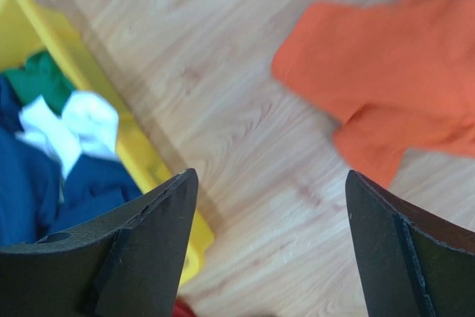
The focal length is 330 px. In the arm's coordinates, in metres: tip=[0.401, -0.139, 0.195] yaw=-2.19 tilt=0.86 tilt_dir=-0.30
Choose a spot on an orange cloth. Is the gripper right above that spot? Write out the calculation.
Orange cloth: pixel (446, 70)
Going straight down, the gripper lands at: (334, 147)
Offset right in the picture ~ 0.094 m
Offset up in the picture ~ 0.070 m
Picture right, in the arm's axes = (cos(yaw), sin(yaw)) = (cos(-2.19), sin(-2.19)) = (-0.580, -0.814)
Picture up, in the arm's axes = (-sin(yaw), cos(yaw)) = (0.814, -0.580)
Move = offset right * picture right + offset up * picture up = 0.094 * (-0.580, -0.814) + 0.070 * (0.814, -0.580) = (0.002, -0.117) m
Target = tip + move = (0.401, -0.139) + (0.002, -0.117) = (0.403, -0.256) m
Length of the move = sqrt(0.002**2 + (-0.117)**2) = 0.117 m
Lined up (within 0.02 m)? 0.117 >= 0.02, so no
